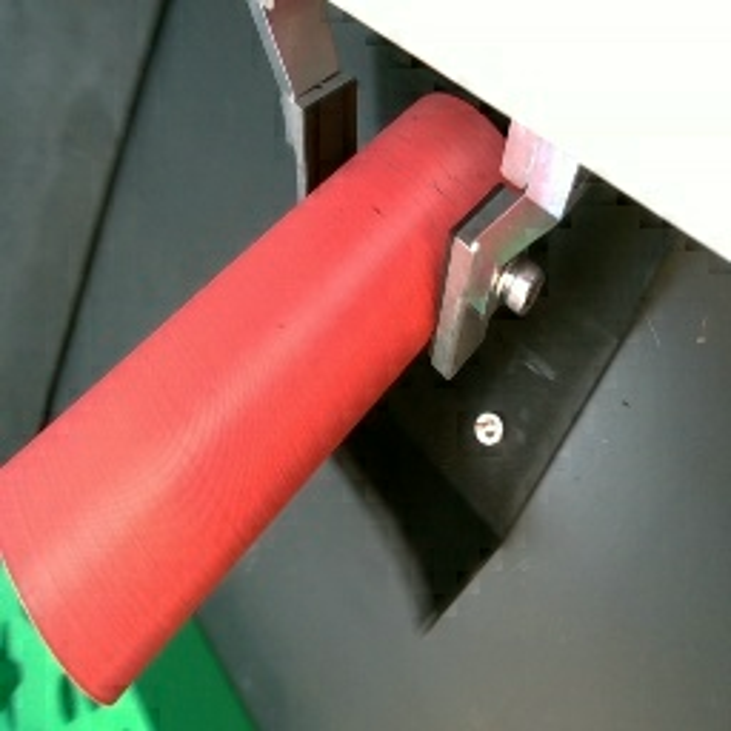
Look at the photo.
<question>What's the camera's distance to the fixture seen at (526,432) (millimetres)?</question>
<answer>Estimated at 170 millimetres.</answer>
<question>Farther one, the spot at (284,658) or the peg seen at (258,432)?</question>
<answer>Farther: the spot at (284,658)</answer>
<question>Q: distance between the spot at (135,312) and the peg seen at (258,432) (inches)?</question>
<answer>Best guess: 10 inches.</answer>
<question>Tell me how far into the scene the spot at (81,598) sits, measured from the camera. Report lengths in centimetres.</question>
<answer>The spot at (81,598) sits about 9 centimetres away.</answer>
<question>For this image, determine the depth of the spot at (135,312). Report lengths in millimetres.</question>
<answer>I'd estimate 322 millimetres.</answer>
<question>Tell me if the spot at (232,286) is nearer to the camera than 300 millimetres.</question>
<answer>Yes.</answer>
